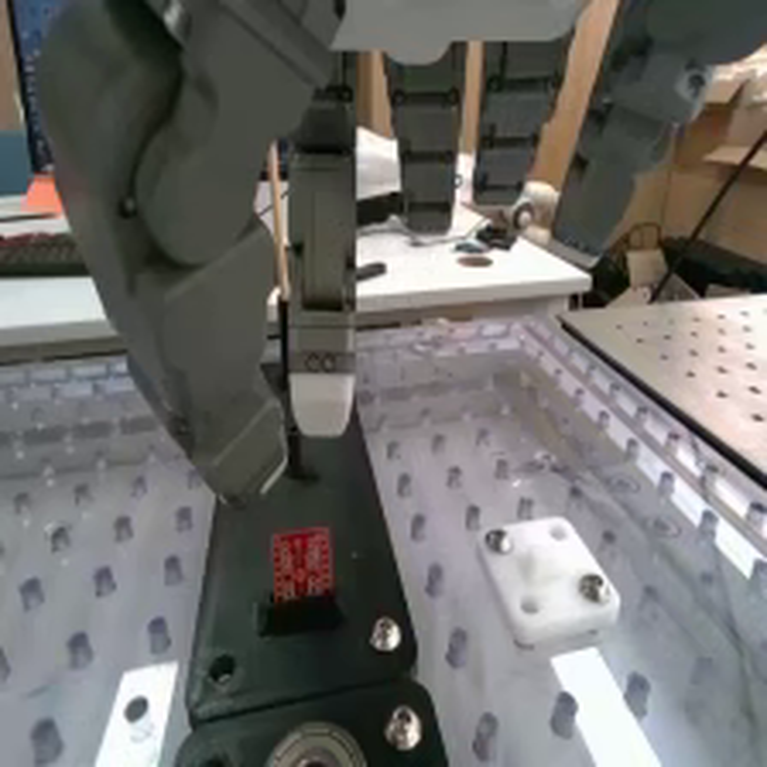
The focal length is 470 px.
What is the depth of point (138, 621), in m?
0.16
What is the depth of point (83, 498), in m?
0.21
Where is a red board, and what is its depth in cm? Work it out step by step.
Pixel: (303, 559)
Edges: (276, 566), (330, 562)
Size in the image = sqrt((330 - 276)^2 + (566 - 562)^2) = 54 px
Real size ≈ 1.8 cm
Depth = focal length * real size / size in the image = 470 * 1.8 / 54 = 15.7 cm
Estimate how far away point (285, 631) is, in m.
0.15
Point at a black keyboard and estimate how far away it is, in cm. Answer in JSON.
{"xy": [22, 255], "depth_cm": 77.3}
